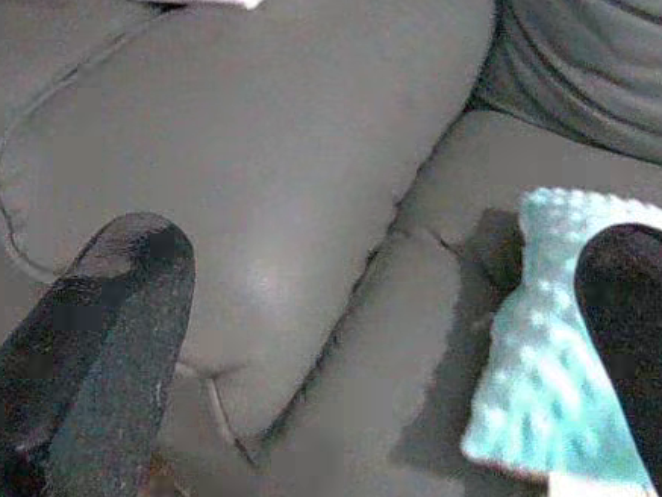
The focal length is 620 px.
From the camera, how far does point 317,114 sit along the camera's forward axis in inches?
16.51

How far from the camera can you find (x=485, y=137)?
0.627 meters

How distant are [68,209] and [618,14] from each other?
0.519 metres

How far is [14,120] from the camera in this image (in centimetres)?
39.9

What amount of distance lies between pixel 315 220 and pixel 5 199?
0.188 metres

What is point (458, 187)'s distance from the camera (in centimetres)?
55.3

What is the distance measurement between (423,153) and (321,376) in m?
0.247

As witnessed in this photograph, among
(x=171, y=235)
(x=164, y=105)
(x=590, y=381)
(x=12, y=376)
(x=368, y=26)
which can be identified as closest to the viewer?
(x=12, y=376)

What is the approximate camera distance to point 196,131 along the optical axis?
38.2cm

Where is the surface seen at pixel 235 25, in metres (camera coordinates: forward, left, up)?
(0.461, 0.072, 0.170)

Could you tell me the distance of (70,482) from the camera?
0.063 m

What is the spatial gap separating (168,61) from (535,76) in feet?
1.289

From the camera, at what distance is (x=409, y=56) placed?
0.514 meters

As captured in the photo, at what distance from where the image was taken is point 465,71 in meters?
0.612

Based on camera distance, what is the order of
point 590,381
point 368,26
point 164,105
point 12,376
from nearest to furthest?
point 12,376 < point 590,381 < point 164,105 < point 368,26

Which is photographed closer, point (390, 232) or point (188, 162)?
point (188, 162)

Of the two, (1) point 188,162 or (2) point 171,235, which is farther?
(1) point 188,162

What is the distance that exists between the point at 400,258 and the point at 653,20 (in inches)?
13.78

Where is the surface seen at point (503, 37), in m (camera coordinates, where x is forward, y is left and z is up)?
(0.660, -0.193, 0.234)

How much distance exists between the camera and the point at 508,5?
652 millimetres

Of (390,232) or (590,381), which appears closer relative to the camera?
(590,381)

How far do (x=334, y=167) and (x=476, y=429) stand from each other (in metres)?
0.188

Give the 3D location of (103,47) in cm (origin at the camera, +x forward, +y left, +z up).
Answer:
(45.3, 16.9, 14.9)
